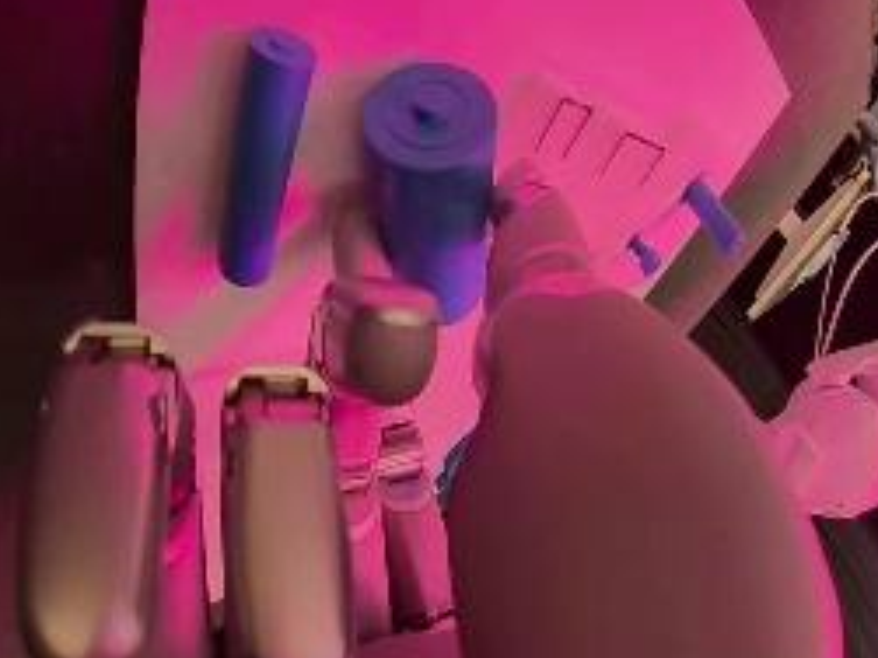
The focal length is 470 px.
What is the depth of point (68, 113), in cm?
7.1
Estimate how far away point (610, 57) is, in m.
0.152
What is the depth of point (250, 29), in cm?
8.3
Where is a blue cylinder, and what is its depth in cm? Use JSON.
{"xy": [435, 176], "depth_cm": 11.0}
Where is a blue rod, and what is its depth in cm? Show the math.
Pixel: (260, 155)
Endpoints: (246, 286), (283, 33)
Size in the image = √((283 - 246)² + (286 - 33)²) = 256 px
True size ≈ 4.9 cm
Distance from the camera = focal length × true size / size in the image = 470 × 4.9 / 256 = 9.0 cm
